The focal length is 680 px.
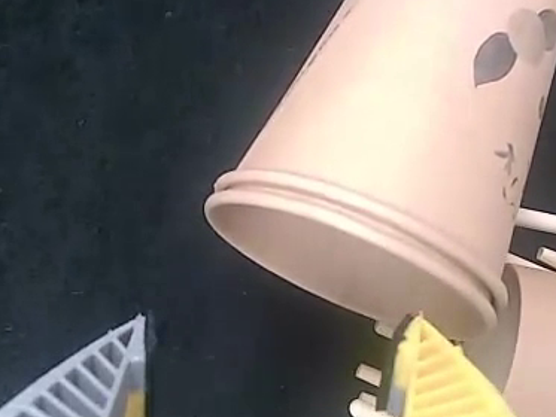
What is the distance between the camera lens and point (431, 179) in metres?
0.138

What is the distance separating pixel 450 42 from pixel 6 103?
12.5 cm

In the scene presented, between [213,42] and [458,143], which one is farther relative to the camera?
[213,42]

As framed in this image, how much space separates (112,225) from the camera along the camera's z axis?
0.643ft

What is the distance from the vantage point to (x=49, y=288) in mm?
192

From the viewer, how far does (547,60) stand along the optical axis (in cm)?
16.5

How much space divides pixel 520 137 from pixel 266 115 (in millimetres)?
76

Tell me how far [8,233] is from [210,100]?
7.1 cm

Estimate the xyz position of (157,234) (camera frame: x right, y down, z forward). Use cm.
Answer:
(-3.5, 0.8, 19.7)

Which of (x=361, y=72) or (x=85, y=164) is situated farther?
(x=85, y=164)

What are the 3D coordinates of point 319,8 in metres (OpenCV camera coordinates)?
(0.012, -0.060, 0.210)

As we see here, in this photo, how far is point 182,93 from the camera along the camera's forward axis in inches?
7.96

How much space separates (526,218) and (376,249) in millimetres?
86

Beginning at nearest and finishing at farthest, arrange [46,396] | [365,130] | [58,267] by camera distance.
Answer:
[46,396] → [365,130] → [58,267]

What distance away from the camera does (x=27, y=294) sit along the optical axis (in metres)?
0.192

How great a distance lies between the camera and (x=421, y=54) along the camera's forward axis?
0.149m

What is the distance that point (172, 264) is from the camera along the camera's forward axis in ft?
0.645

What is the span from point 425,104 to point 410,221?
0.088 feet

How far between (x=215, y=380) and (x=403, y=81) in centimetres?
10.1

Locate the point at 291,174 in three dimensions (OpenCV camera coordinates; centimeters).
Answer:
(0.3, -0.7, 13.4)

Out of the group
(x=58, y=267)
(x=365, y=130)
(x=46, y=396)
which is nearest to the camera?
(x=46, y=396)

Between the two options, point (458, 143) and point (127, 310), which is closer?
point (458, 143)

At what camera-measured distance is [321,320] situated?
0.199 m
